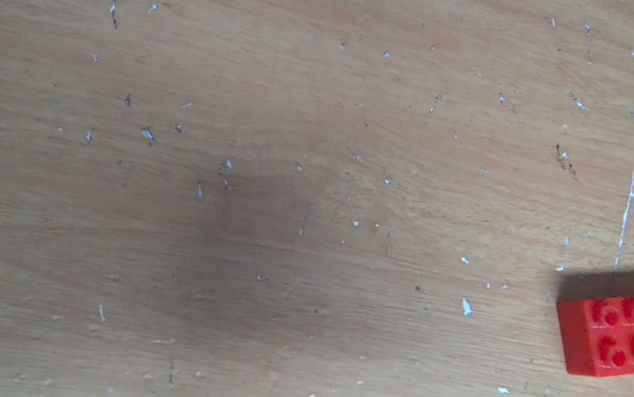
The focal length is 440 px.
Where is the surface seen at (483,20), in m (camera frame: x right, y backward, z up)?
(0.092, -0.251, 0.091)

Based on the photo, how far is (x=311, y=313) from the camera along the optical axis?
0.194 metres

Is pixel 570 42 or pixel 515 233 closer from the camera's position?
pixel 515 233

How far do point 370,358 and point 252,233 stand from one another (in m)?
0.074

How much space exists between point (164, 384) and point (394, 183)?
134 millimetres

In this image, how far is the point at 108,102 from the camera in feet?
0.673

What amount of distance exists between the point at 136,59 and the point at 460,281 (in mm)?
182

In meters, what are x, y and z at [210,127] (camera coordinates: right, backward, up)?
(-0.050, -0.210, 0.030)

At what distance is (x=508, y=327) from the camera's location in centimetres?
20.6

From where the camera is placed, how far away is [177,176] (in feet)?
0.659

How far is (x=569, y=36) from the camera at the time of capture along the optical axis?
258 mm

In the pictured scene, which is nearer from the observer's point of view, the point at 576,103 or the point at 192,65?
the point at 192,65

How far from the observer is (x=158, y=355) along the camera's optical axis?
18.0 cm

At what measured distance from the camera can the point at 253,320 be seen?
18.9cm

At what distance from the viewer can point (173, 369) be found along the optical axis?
0.179 m

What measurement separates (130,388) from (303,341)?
0.242 ft

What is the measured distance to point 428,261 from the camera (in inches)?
8.20

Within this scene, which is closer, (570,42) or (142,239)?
(142,239)

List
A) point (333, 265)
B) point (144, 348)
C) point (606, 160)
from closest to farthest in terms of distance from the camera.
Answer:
point (144, 348) < point (333, 265) < point (606, 160)

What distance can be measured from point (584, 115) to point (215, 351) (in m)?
0.224

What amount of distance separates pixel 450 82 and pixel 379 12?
51mm

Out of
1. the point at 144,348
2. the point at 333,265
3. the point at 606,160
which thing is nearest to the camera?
the point at 144,348

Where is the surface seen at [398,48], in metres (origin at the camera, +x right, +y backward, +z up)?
(0.043, -0.237, 0.072)
